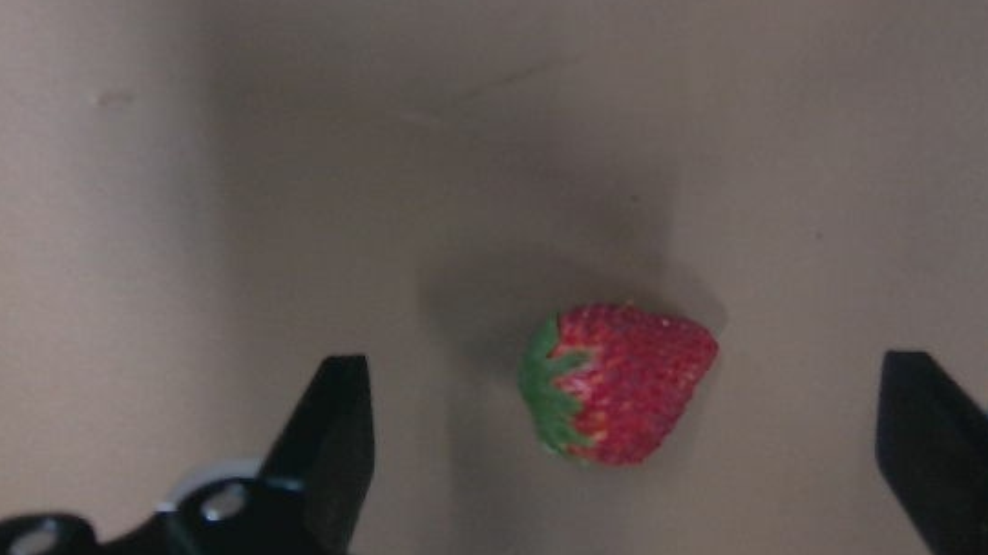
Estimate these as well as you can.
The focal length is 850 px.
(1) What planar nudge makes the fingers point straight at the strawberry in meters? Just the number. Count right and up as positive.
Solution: (-0.003, 0.004)
